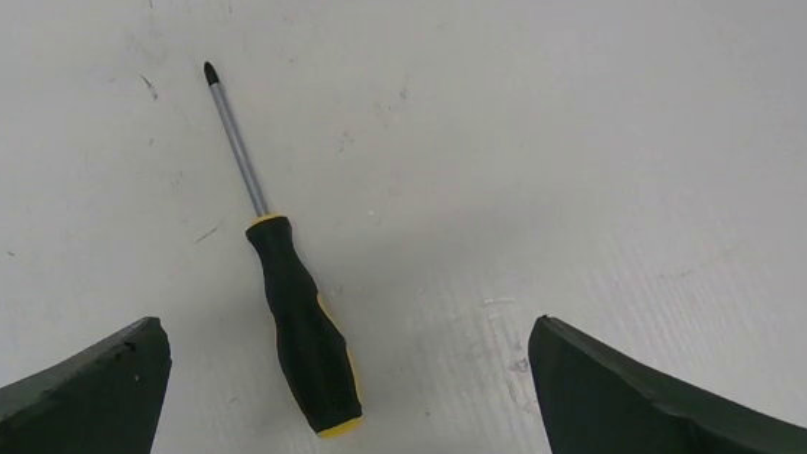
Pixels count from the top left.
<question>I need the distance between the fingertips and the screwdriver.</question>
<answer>roughly 8.7 cm</answer>
